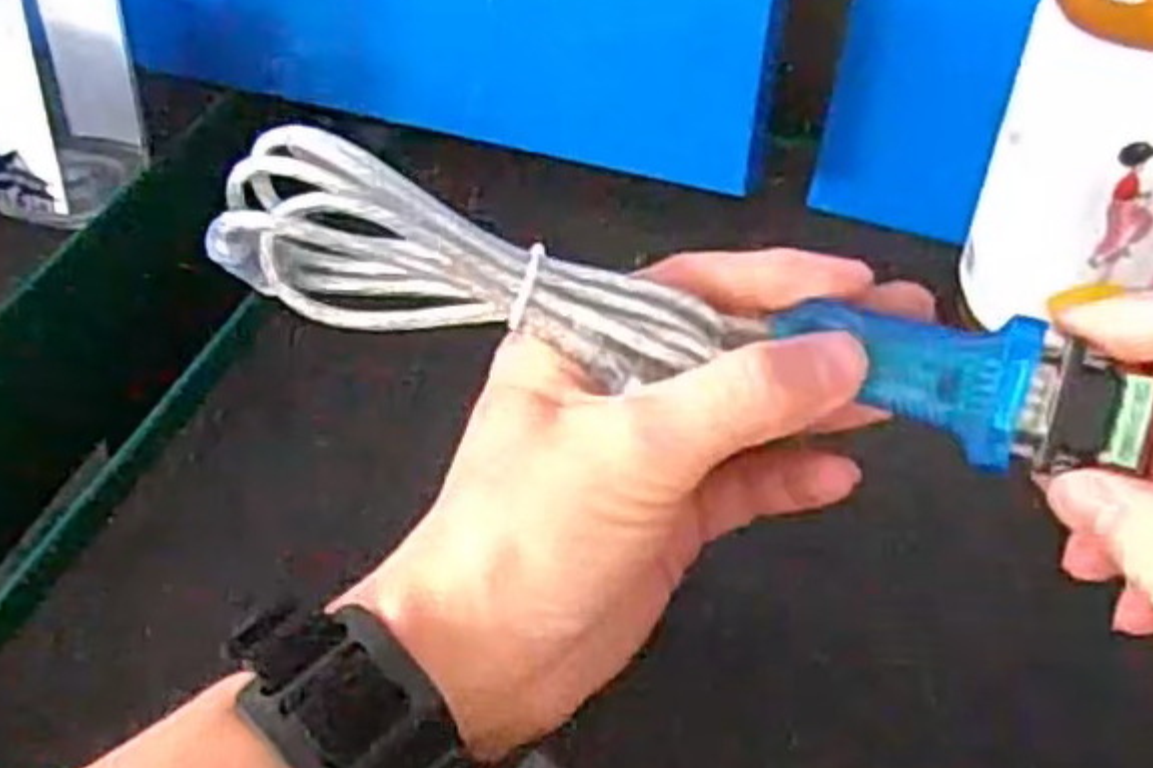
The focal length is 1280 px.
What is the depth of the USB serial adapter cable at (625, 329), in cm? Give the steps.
Opposite edges: (225, 203), (1053, 422)
True span ≈ 20.7 cm
Apparent span = √((1053 − 225)² + (422 − 203)²) = 856 px
Distance from the camera = focal length × true span ÷ apparent span = 1280 × 20.7 ÷ 856 = 31.0 cm
